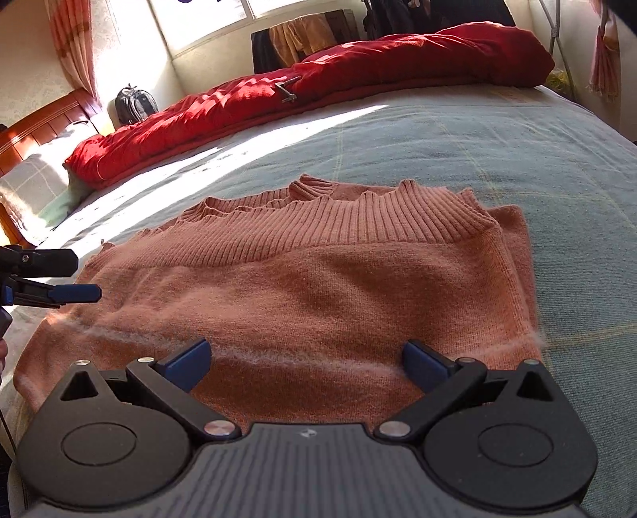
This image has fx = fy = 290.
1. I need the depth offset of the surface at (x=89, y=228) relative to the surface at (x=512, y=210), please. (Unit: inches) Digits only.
15.6
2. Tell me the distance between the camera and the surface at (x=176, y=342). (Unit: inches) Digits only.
6.8
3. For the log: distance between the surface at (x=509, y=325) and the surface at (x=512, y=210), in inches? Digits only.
4.1
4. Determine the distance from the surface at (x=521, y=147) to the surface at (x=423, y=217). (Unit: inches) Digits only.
9.8
